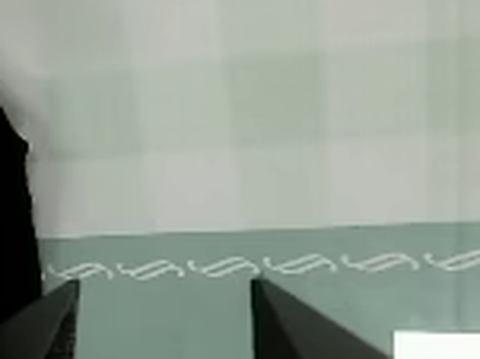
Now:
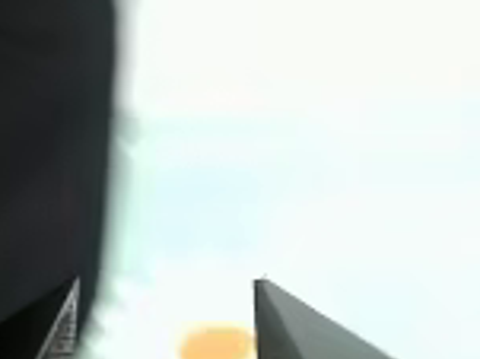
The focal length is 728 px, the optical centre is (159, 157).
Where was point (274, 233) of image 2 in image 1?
hidden
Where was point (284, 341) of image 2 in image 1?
on the gripper
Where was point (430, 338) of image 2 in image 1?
out of view
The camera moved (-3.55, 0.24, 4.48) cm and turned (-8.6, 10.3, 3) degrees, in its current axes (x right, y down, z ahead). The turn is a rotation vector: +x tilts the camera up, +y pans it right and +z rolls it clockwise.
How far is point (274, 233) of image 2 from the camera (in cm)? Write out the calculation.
In image 1: hidden, so can't triangulate
Estimated depth ≈ 33.9 cm
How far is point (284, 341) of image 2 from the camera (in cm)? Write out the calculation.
In image 1: it moves with the camera, so can't triangulate
Estimated depth ≈ 16.3 cm
